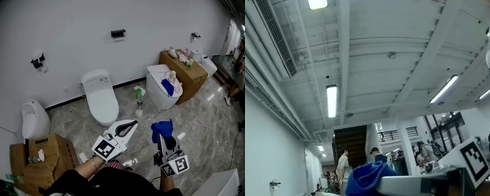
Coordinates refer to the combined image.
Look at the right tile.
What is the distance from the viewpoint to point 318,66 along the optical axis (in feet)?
6.903

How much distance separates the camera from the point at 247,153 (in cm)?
99.2

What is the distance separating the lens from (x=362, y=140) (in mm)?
4514

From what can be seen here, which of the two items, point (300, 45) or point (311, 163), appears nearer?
point (300, 45)

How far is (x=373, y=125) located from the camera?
433.0 cm

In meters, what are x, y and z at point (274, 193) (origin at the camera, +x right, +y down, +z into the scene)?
(-1.505, 1.656, 1.266)

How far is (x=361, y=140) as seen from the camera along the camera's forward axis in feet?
14.729

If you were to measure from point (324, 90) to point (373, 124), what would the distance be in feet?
7.615

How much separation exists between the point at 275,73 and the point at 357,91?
1.909m

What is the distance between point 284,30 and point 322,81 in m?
1.199

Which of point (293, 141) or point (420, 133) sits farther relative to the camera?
point (420, 133)

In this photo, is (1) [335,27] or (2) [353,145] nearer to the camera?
(1) [335,27]

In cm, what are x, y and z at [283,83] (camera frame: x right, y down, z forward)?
(-152.9, -36.6, 200.3)

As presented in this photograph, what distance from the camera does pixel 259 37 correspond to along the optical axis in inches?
43.04

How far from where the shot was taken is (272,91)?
5.432 ft

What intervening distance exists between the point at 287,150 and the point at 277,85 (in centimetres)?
190.5

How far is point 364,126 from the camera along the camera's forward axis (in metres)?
4.397
